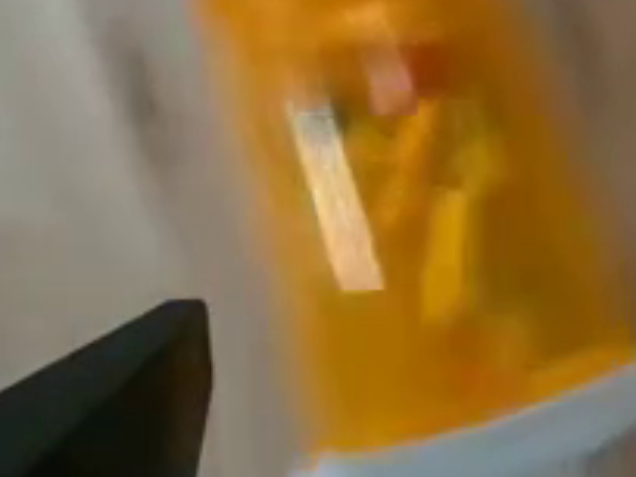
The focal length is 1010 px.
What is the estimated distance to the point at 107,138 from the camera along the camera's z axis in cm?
15.0

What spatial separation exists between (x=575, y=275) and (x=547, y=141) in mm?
20

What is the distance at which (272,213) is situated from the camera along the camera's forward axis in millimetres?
140

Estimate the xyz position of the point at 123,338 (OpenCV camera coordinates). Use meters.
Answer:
(-0.018, 0.009, 0.097)

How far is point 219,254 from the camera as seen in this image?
14.9 cm

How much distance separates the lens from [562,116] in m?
0.147

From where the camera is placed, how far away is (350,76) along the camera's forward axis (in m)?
0.132

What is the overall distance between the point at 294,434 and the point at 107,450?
0.069 metres

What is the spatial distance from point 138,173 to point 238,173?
0.014 metres

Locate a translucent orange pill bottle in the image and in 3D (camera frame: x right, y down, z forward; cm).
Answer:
(419,210), at (1.4, -0.4, 13.1)

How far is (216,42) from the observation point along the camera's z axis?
14.7 cm

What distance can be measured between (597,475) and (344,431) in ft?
0.134

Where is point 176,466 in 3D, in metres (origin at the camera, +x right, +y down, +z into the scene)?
(-0.013, 0.021, 0.097)

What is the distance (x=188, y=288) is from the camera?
0.149 m

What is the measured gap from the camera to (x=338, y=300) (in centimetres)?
13.3
